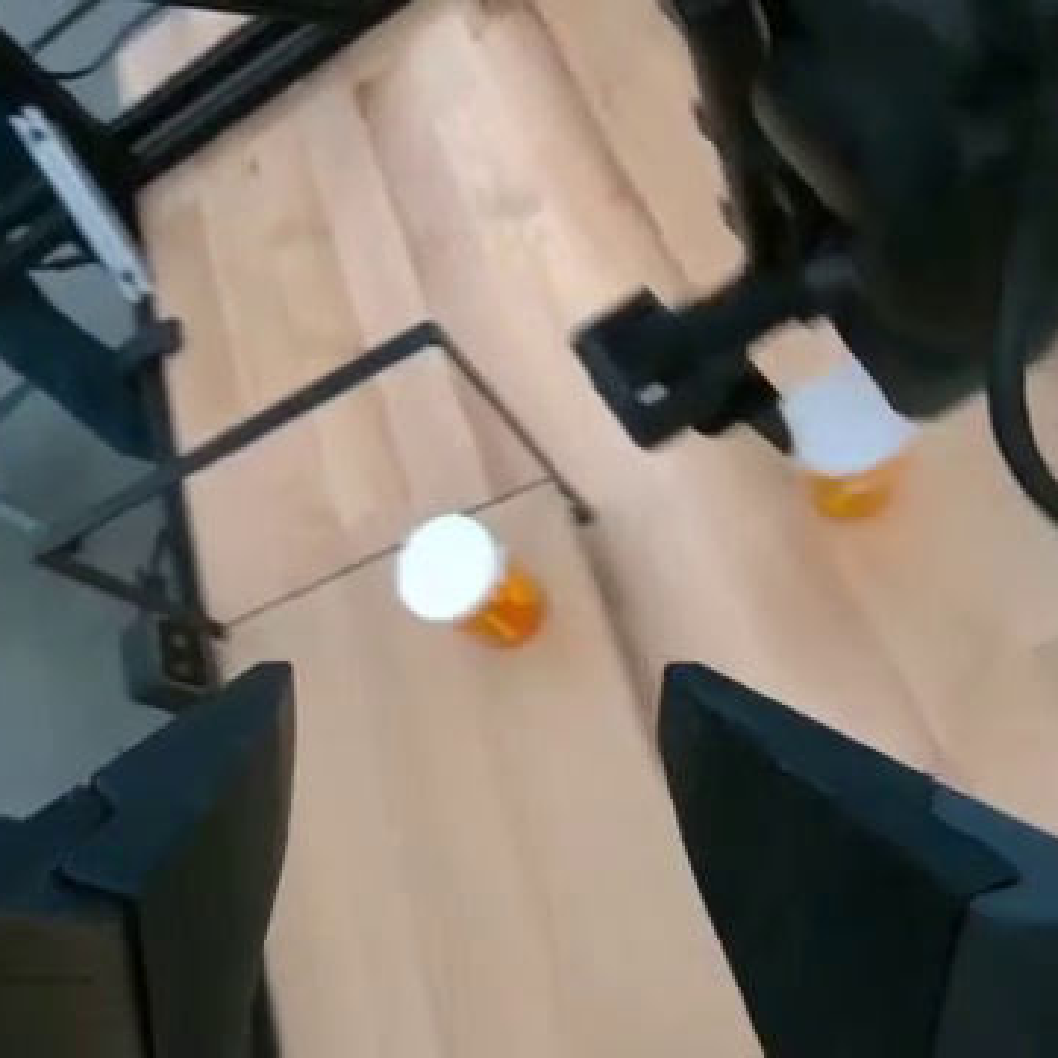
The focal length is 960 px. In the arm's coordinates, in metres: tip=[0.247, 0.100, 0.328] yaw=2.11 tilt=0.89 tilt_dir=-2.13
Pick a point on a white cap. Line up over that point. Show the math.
White cap: at (448, 571)
Spot straight below the gripper: (840, 877)
Error right in the picture ≈ -0.117 m
Error up in the picture ≈ 0.114 m
Picture right, in the arm's axes = (cos(yaw), sin(yaw)) = (cos(2.11), sin(2.11)) = (-0.513, 0.858)
Picture up, in the arm's axes = (-sin(yaw), cos(yaw)) = (-0.858, -0.513)
Move = error right × picture right + error up × picture up = -0.117 × (-0.513, 0.858) + 0.114 × (-0.858, -0.513) = (-0.038, -0.159) m
New position = tip + move = (0.247, 0.100) + (-0.038, -0.159) = (0.209, -0.059) m
Length of the move = √((-0.038)² + (-0.159)²) = 0.163 m
Lined up already (within 0.02 m)? 0.163 ≥ 0.02, so no
